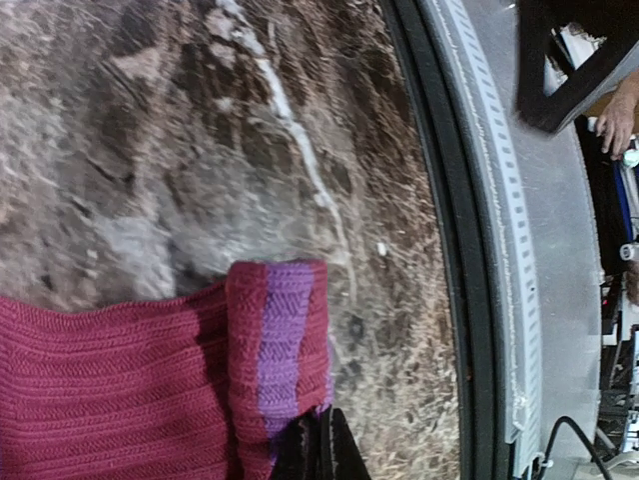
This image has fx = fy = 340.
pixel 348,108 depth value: 13.2cm
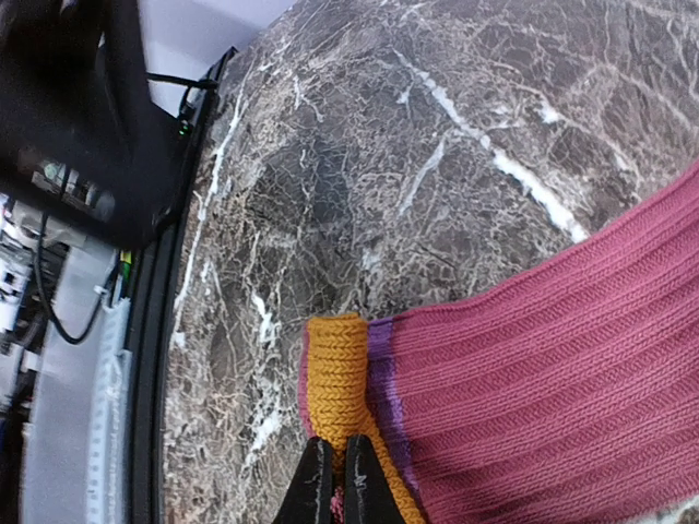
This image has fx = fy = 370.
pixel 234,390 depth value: 14.9cm
